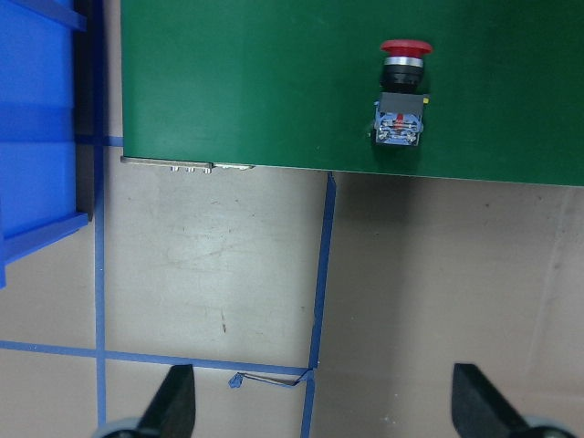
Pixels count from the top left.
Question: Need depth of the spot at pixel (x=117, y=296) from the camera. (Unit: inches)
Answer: 18.3

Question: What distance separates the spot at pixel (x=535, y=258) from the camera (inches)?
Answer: 17.6

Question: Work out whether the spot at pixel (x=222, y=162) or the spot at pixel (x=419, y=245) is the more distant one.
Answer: spot at pixel (x=419, y=245)

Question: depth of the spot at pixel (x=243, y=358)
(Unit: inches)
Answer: 18.8

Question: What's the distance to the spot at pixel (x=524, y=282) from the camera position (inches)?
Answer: 17.8

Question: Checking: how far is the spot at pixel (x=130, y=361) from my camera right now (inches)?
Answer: 18.9

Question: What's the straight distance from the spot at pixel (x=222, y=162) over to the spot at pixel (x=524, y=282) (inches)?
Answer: 13.4

